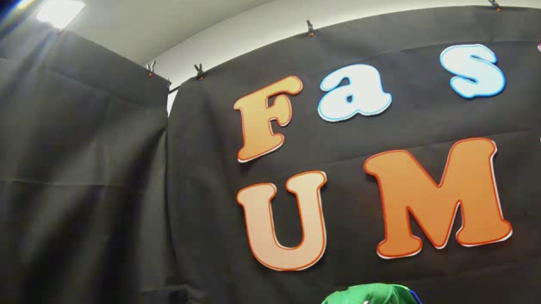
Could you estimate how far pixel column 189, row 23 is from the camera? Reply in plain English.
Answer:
Roughly 1810 mm.
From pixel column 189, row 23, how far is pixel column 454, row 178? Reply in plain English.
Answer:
I get 2049 mm.
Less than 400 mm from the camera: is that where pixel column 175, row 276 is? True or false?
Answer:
false
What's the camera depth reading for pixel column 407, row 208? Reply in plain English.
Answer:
Depth: 641 mm.
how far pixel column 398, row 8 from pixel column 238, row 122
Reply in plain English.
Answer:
I'd say 1009 mm.
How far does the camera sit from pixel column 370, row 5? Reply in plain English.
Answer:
Roughly 1194 mm from the viewpoint.
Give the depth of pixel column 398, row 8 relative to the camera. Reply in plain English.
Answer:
Its depth is about 1111 mm.
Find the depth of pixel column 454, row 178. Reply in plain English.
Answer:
I'd say 602 mm.
